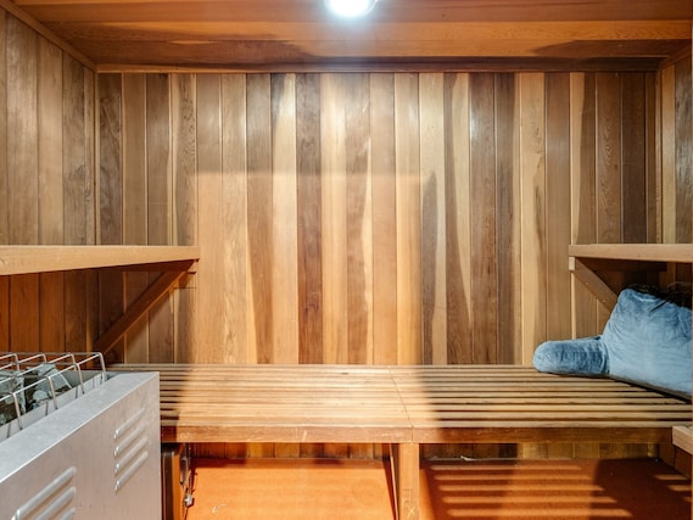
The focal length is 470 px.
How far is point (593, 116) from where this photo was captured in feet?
5.81

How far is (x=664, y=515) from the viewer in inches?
58.3

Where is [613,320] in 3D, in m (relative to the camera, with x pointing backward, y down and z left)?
(-1.64, 0.21, -0.94)

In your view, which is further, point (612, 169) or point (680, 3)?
point (612, 169)

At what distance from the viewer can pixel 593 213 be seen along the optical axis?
1777 millimetres

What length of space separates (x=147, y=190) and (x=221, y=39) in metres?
0.62

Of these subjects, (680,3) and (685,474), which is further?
(685,474)

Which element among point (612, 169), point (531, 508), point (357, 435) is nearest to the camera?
point (357, 435)

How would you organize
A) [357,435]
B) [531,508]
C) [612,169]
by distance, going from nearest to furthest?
1. [357,435]
2. [531,508]
3. [612,169]

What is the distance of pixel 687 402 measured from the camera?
141 centimetres

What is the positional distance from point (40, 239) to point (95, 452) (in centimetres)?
98

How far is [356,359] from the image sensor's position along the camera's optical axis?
1802mm

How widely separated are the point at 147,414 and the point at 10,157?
2.99 feet

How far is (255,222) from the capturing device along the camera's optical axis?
1.78m

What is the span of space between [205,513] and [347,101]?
150cm

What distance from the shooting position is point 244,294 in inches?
70.7

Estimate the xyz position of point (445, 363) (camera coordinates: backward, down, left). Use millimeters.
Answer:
(-1797, 398, -379)

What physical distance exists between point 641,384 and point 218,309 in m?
1.49

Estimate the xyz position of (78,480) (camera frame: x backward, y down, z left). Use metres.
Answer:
(-0.73, 0.35, 0.42)

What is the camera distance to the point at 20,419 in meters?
0.74

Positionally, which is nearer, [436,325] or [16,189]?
[16,189]

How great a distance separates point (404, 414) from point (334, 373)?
1.47 ft

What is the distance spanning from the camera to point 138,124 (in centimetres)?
178
